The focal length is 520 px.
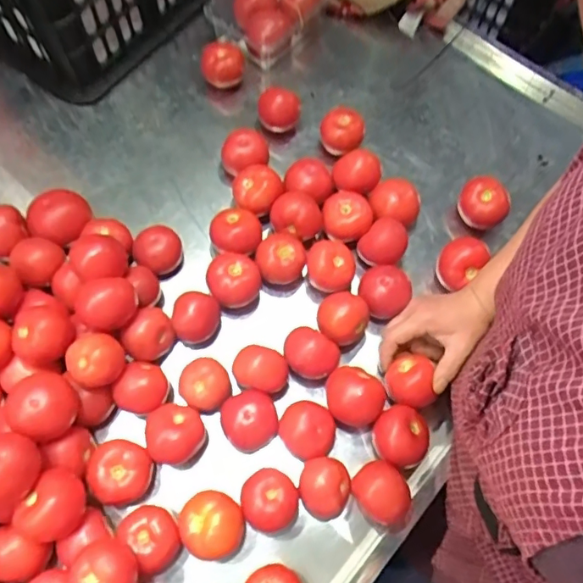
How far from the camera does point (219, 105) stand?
75.4 centimetres

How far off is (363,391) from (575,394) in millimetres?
330

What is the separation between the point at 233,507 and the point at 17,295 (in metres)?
0.326

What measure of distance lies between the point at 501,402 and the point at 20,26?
30.79 inches

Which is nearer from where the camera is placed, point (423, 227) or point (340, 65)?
point (423, 227)

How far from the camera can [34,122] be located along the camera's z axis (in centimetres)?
70.5

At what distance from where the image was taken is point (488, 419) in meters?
0.314

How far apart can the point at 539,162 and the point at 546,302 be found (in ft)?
1.771

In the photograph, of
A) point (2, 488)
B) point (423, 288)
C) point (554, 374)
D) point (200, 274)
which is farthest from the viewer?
point (200, 274)

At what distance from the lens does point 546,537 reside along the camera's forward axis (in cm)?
25.4

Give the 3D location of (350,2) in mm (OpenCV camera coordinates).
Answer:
(91, -448, 808)

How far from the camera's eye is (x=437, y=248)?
2.310ft

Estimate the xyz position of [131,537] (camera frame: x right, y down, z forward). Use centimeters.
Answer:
(-15.8, 24.3, 51.5)

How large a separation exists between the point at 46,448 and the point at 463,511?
0.434 meters

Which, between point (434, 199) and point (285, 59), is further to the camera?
point (285, 59)

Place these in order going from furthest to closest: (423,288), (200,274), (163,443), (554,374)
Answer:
(200,274)
(423,288)
(163,443)
(554,374)

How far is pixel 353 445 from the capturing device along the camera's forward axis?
598mm

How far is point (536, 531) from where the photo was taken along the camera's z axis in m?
0.260

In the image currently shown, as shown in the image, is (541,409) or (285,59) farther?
(285,59)

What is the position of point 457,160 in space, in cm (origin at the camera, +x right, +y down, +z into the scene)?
(23.8, -18.8, 74.8)

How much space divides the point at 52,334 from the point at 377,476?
0.369 metres

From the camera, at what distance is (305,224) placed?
2.147 feet

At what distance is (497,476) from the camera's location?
0.957ft
